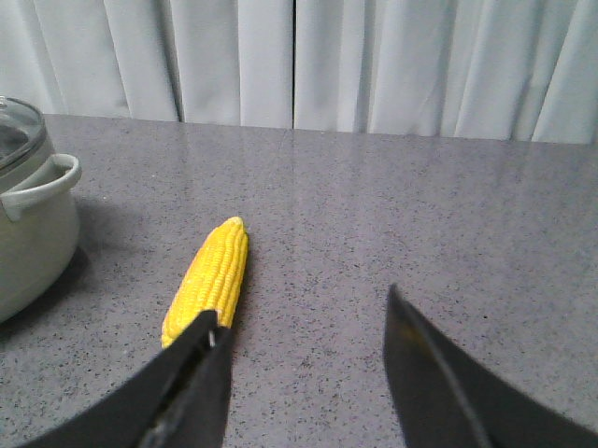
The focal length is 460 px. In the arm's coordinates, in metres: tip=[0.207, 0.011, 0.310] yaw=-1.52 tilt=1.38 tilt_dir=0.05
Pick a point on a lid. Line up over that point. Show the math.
Lid: at (21, 120)
Spot straight below the gripper: below the image
Gap right in the image ~ -0.264 m
Gap up in the image ~ 0.336 m
Image right, in the arm's axes = (cos(yaw), sin(yaw)) = (cos(-1.52), sin(-1.52)) = (0.051, -0.999)
Image up, in the arm's axes = (-sin(yaw), cos(yaw)) = (0.999, 0.051)
Move = gap right * image right + gap up * image up = -0.264 * (0.051, -0.999) + 0.336 * (0.999, 0.051) = (0.322, 0.281) m
Goal = tip + move = (0.207, 0.011) + (0.322, 0.281) = (0.529, 0.292) m
Distance to move = sqrt(0.322**2 + 0.281**2) = 0.427 m
Lined up before the move (within 0.02 m)? 0.427 >= 0.02, so no
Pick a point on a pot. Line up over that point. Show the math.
Pot: at (38, 214)
Spot straight below the gripper: below the image
Gap right in the image ~ -0.216 m
Gap up in the image ~ 0.240 m
Image right, in the arm's axes = (cos(yaw), sin(yaw)) = (cos(-1.52), sin(-1.52)) = (0.051, -0.999)
Image up, in the arm's axes = (-sin(yaw), cos(yaw)) = (0.999, 0.051)
Move = gap right * image right + gap up * image up = -0.216 * (0.051, -0.999) + 0.240 * (0.999, 0.051) = (0.229, 0.228) m
Goal = tip + move = (0.207, 0.011) + (0.229, 0.228) = (0.436, 0.239) m
Distance to move = sqrt(0.229**2 + 0.228**2) = 0.323 m
Lined up before the move (within 0.02 m)? 0.323 >= 0.02, so no
